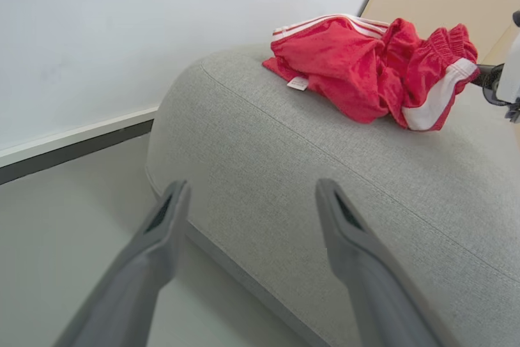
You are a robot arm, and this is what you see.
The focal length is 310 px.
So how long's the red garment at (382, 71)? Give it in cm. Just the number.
24.7
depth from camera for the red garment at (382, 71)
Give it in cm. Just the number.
36.5
